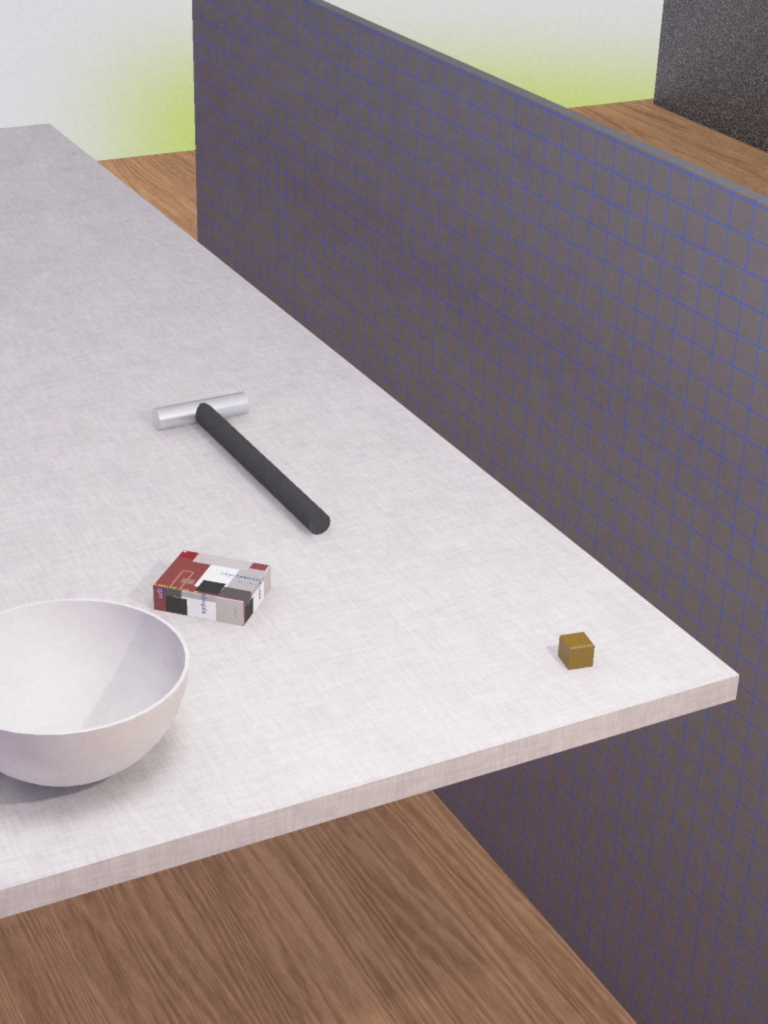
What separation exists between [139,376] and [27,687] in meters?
0.719

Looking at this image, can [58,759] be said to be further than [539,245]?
No

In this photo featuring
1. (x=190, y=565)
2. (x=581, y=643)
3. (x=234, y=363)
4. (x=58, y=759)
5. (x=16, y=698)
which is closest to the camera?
(x=58, y=759)

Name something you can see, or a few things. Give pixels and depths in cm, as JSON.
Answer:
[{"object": "bowl", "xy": [85, 688], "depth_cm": 145.7}, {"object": "box", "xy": [212, 587], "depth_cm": 159.6}]

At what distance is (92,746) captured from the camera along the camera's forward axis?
1294 millimetres

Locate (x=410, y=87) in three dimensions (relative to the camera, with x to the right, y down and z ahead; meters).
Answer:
(0.038, -0.608, 2.460)

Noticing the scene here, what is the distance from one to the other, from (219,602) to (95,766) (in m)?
0.300

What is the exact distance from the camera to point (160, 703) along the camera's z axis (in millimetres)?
1319

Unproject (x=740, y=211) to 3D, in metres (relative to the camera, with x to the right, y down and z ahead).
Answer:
(0.385, -0.325, 1.856)

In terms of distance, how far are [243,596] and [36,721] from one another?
0.240 metres

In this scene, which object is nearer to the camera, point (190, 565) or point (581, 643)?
point (581, 643)

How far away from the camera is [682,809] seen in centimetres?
219.0

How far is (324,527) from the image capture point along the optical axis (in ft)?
5.729

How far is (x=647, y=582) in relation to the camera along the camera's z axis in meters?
2.160

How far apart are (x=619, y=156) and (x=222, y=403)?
55.5cm

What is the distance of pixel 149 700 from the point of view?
1.431m

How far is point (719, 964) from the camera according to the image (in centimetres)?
218.4

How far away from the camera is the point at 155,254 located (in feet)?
8.156
